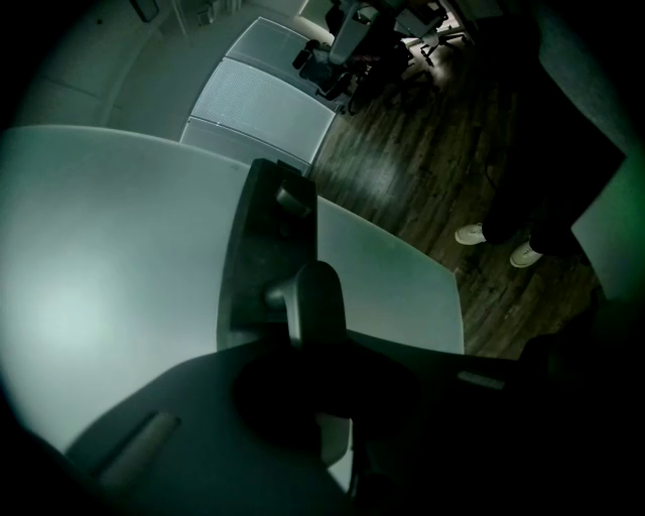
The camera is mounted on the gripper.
The camera sees the spot at pixel (257, 133) at a depth of 1.96m.
When the spot at pixel (298, 166) and the spot at pixel (435, 214) are compared by distance to the camera, the closer is the spot at pixel (435, 214).
Looking at the spot at pixel (440, 140) and the spot at pixel (283, 142), what sits nearer the lens is the spot at pixel (440, 140).
The spot at pixel (321, 154) is at a depth of 2.42m.
The vector from the spot at pixel (440, 140) to the spot at pixel (321, 154) has a length of 2.04m.
Along the camera's viewing axis, the spot at pixel (287, 138) is 2.22m out.
